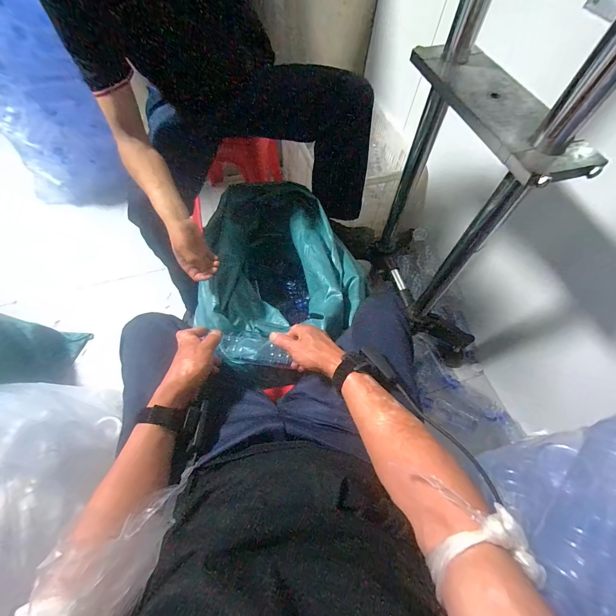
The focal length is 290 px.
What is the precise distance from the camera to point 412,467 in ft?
1.07

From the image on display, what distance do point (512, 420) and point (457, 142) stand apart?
991 millimetres

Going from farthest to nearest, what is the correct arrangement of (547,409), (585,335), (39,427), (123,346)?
(547,409), (585,335), (123,346), (39,427)

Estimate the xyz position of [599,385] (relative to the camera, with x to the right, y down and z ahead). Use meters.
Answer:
(0.736, 0.196, 0.737)

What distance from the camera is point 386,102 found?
119.5cm

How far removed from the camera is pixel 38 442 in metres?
0.43

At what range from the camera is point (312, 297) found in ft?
2.30

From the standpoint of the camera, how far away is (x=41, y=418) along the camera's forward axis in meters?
0.48

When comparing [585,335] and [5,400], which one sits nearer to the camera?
[5,400]

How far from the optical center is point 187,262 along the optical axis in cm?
61.7

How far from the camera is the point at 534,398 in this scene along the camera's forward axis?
3.034ft

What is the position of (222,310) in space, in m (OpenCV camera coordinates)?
(-0.195, 0.005, 0.670)

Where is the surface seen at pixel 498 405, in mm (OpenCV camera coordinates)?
(675, 346, 1037)

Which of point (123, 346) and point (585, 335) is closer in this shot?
point (123, 346)

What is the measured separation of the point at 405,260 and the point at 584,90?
0.78 metres

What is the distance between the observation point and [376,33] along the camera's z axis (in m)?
1.15

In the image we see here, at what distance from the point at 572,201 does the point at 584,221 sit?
54mm

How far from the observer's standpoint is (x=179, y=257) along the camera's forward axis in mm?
612

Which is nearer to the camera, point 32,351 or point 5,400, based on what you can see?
point 5,400

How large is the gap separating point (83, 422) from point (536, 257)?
1.14 metres

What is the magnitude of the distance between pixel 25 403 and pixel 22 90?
3.663 feet

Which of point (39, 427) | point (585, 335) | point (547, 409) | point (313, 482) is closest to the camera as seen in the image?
point (313, 482)

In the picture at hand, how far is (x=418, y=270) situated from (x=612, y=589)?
1018 mm
